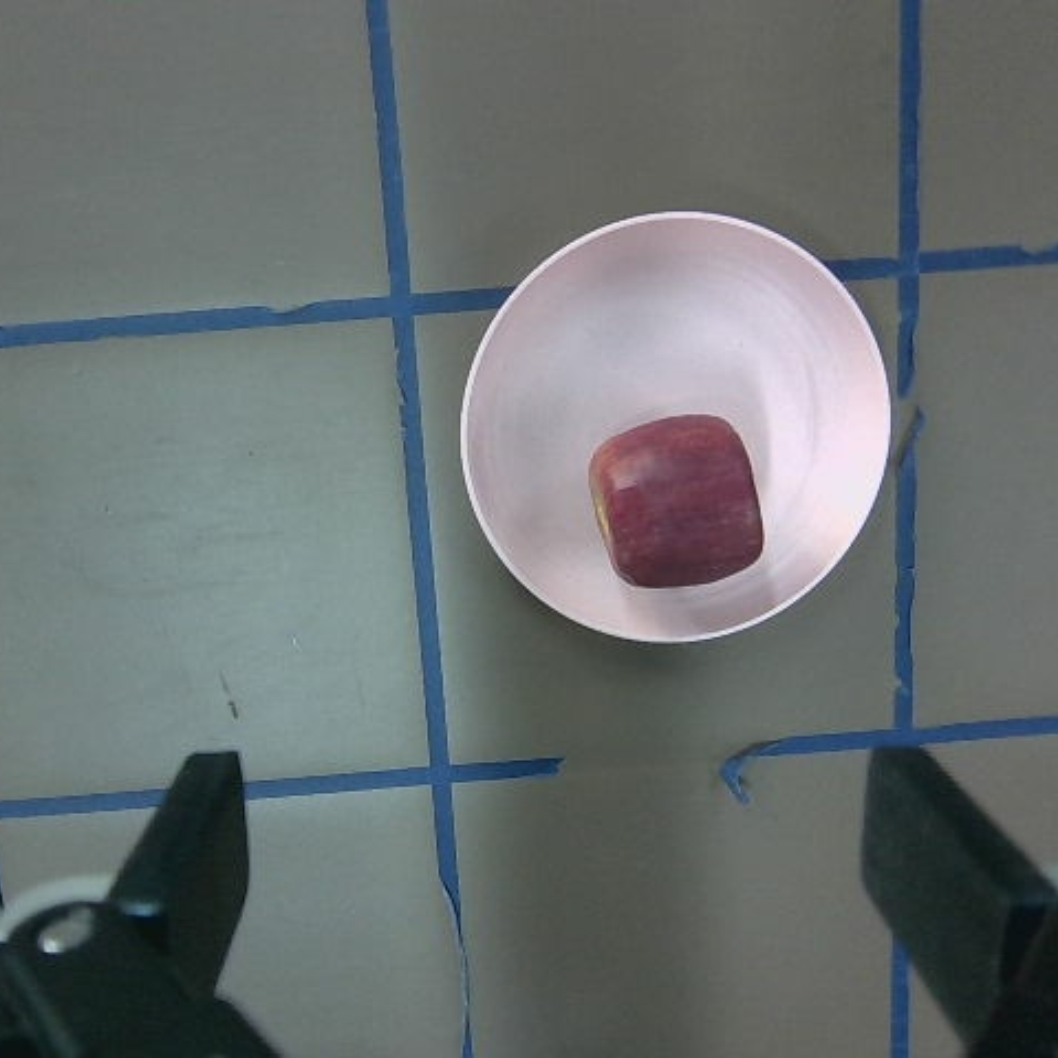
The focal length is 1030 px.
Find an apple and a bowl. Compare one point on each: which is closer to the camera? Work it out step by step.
Apple: at (673, 479), depth: about 42.4 cm
Bowl: at (664, 314), depth: about 48.0 cm
Depths: 42.4 < 48.0
Closer: apple
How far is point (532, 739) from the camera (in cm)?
52.5
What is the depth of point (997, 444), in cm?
50.1
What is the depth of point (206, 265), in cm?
47.6
